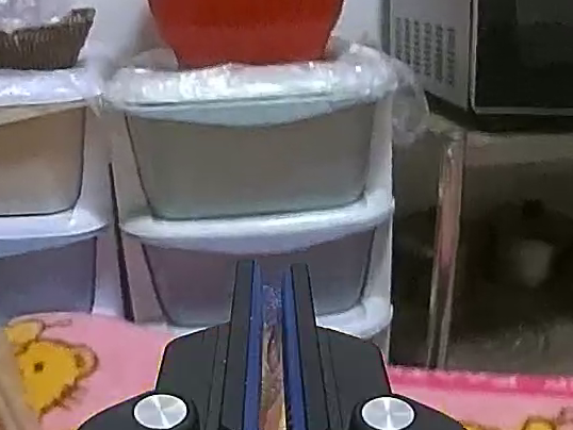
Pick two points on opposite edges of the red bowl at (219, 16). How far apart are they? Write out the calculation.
True size ~ 23.7 cm
Edges: (157, 28), (342, 4)
Size in pixels = sqrt((342 - 157)**2 + (28 - 4)**2) = 187 px
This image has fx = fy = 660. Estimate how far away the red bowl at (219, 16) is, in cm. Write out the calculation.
Distance from the camera = focal length * true size / size in pixels = 660 * 23.7 / 187 = 83.6 cm
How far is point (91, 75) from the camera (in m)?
0.775
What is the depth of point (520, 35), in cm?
75.1
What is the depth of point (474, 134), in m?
0.775
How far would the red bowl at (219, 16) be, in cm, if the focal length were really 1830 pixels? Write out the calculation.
Distance from the camera = focal length * true size / size in pixels = 1830 * 23.7 / 187 = 231.9 cm
